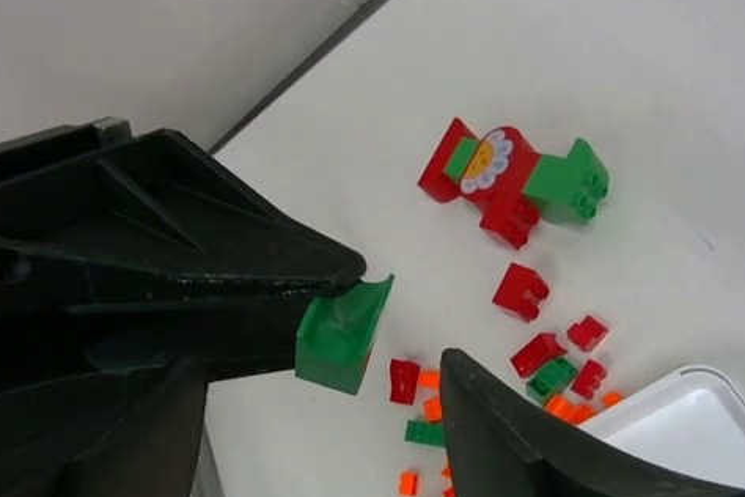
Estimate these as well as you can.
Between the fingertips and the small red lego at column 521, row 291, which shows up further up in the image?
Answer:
The small red lego at column 521, row 291 is further up in the image.
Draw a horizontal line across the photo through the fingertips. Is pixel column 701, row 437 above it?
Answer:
No.
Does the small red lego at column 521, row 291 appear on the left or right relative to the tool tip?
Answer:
Relative to the gripper, the small red lego at column 521, row 291 is on the right.
